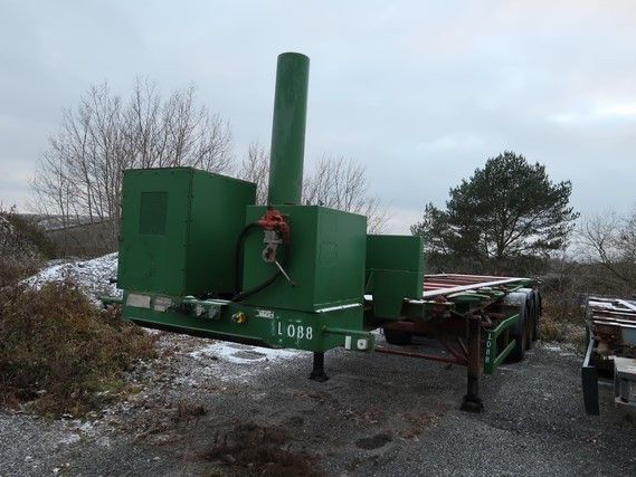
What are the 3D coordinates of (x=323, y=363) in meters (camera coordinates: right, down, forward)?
(0.08, 1.72, 7.20)

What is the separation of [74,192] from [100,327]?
15512 mm

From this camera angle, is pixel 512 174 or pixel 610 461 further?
pixel 512 174

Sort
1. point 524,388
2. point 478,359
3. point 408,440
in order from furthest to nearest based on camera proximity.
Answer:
point 524,388, point 478,359, point 408,440

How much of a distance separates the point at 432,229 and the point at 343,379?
22.0 metres

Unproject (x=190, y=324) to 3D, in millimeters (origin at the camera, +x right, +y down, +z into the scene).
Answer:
(-994, 672, 4125)

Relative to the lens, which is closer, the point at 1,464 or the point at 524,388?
the point at 1,464

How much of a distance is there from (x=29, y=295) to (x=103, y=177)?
47.3 ft

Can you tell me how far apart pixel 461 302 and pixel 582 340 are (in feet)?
21.3

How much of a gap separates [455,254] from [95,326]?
22.3 m

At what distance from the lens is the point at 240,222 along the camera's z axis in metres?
4.42

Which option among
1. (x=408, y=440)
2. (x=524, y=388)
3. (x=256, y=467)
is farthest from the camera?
(x=524, y=388)

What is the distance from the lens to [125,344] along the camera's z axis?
7040 mm

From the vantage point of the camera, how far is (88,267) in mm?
12547

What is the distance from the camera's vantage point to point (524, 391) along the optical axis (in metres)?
6.54

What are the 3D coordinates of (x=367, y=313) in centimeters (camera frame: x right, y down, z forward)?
(47, 71, 498)

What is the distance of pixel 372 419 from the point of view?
208 inches

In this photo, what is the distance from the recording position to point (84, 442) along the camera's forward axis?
4444 millimetres

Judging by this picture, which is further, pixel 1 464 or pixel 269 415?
pixel 269 415

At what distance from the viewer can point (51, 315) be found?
682cm

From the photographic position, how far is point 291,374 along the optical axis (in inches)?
270

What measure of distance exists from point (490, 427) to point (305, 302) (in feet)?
8.85

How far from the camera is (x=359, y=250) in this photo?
4.38 m
